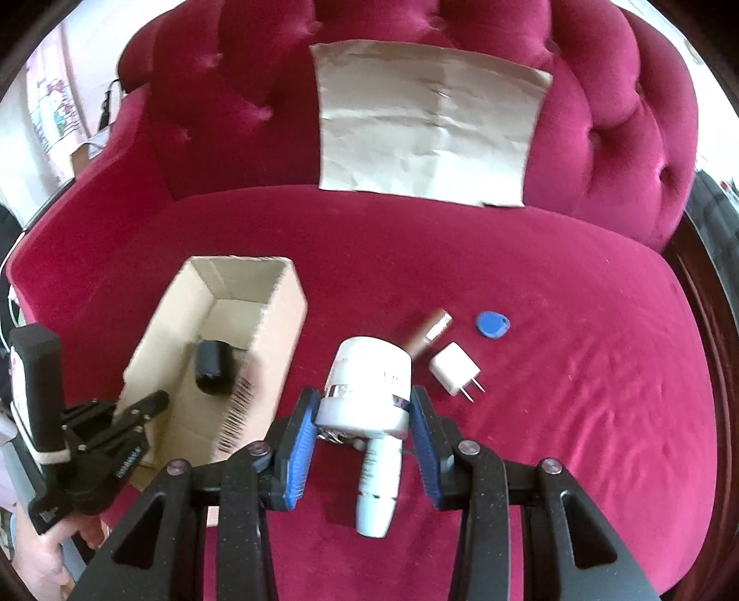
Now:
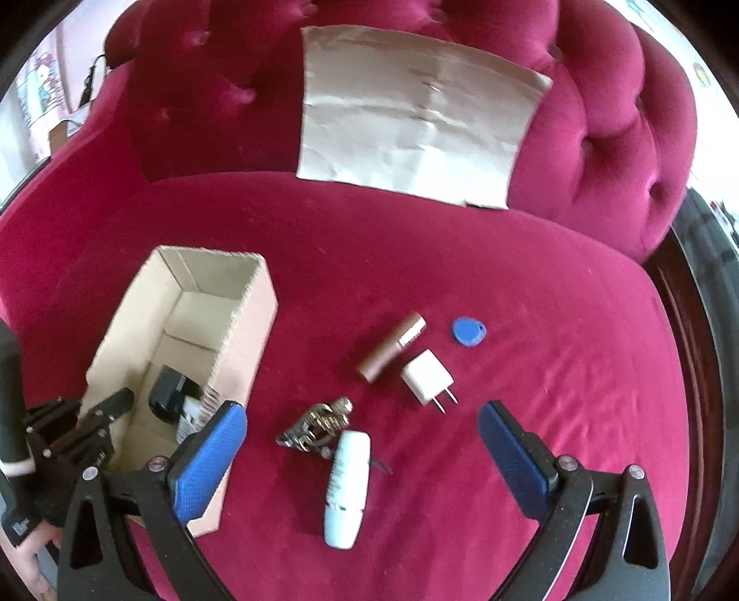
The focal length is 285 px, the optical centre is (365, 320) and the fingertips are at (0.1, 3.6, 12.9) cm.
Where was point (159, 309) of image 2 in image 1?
[193, 315]
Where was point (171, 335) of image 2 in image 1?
[205, 338]
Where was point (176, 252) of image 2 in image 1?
[208, 261]
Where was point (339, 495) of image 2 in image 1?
[372, 484]
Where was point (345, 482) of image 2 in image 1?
[377, 471]
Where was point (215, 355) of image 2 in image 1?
[247, 356]
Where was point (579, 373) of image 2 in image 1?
[602, 361]
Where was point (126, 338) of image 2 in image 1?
[162, 342]
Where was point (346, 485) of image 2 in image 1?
[378, 474]
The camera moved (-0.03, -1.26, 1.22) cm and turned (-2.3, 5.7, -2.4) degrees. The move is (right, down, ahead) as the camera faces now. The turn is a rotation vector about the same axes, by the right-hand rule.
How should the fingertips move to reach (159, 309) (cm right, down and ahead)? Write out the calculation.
Match in image 1: (193, 315)
Lens distortion: large, but it has little effect on this depth
With the camera's turn undone = (193, 315) rotated by (2.3, -5.7, 2.4) degrees = (152, 294)
Disparity in y = 294 - 309 = -15 px
Pixels from centre = 294 - 320 = -26 px
Depth = (focal length * move down - pixels from centre * move ahead) / disparity = (285 * (-1.26) - (-26) * 1.22) / (-15) = (-359.1 - (-31.72)) / (-15) = -327.38 / (-15) = 21.8 cm
Right of the camera: about -19.5 cm
Down from the camera: about -1.1 cm
From the fingertips = (right, down, depth) - fingertips = (-19.5, -1.1, 21.8) - (0.1, 3.6, 12.9) = (-19.6, -4.7, 8.9) cm
Between the fingers? no
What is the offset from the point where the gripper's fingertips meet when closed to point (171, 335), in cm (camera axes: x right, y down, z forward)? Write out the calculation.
Match in image 1: (205, 338)
Lens distortion: too large to triangulate
Depth by eye: about 23.2 cm
Right of the camera: about -19.0 cm
Down from the camera: about 1.4 cm
From the fingertips = (right, down, depth) - fingertips = (-19.0, 1.4, 23.2) - (0.1, 3.6, 12.9) = (-19.1, -2.2, 10.3) cm
Between the fingers? no
